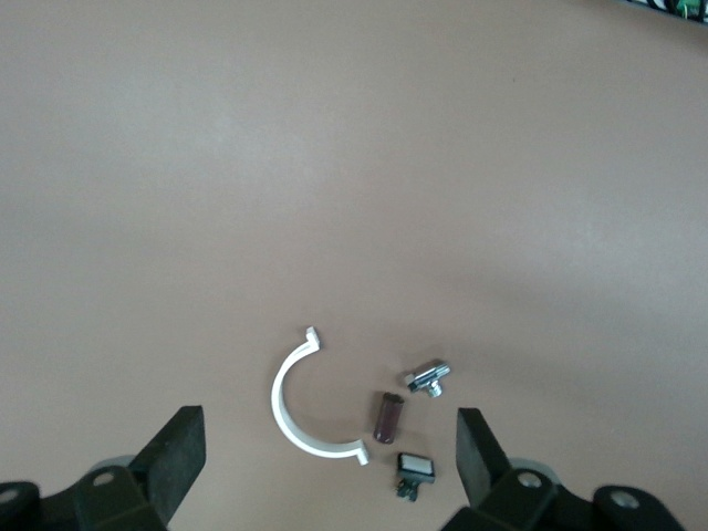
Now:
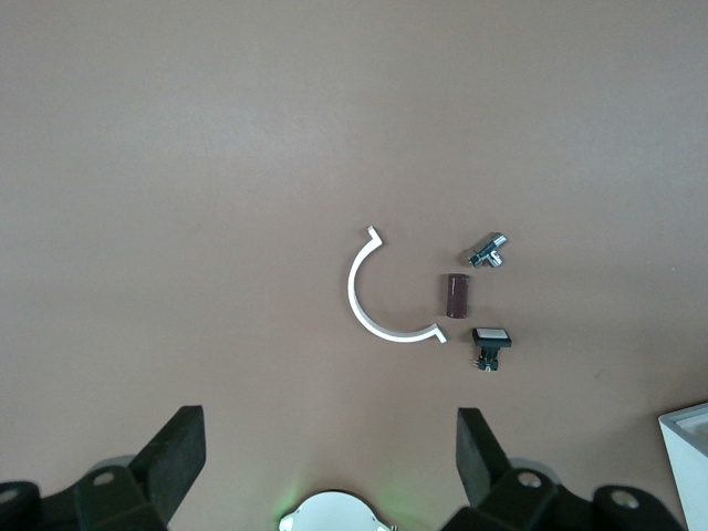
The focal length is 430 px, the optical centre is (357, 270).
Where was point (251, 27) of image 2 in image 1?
[226, 92]
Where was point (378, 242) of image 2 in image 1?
[316, 347]
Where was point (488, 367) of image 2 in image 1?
[407, 497]
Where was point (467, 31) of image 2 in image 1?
[451, 151]
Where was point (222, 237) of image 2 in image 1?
[149, 303]
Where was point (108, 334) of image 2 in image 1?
out of view
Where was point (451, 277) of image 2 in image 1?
[386, 398]
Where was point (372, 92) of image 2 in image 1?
[340, 189]
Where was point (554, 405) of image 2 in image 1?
out of view
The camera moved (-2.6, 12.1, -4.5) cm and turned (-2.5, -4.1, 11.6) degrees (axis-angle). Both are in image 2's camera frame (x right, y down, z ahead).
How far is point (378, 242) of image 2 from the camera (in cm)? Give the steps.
Same point in image 1: (316, 347)
Lens distortion: small
With the camera's turn undone = (316, 347) rotated by (2.5, 4.1, -11.6) degrees = (361, 331)
Shift in y = 331 - 242 = 89 px
Pixels from centre = 331 - 270 = 61 px
Depth = (focal length · move down - pixels from centre · move ahead) / shift = (430 · 12.1 - 61 · (-4.5)) / 89 = (5203 - (-274.5)) / 89 = 5477.5 / 89 = 61.5 cm
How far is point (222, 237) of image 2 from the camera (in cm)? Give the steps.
Same point in image 1: (149, 303)
Lens distortion: small
With the camera's turn undone = (149, 303) rotated by (2.5, 4.1, -11.6) degrees = (195, 320)
Shift in y = 320 - 237 = 83 px
Pixels from centre = 320 - 270 = 50 px
Depth = (focal length · move down - pixels from centre · move ahead) / shift = (430 · 12.1 - 50 · (-4.5)) / 83 = (5203 - (-225)) / 83 = 5428 / 83 = 65.4 cm
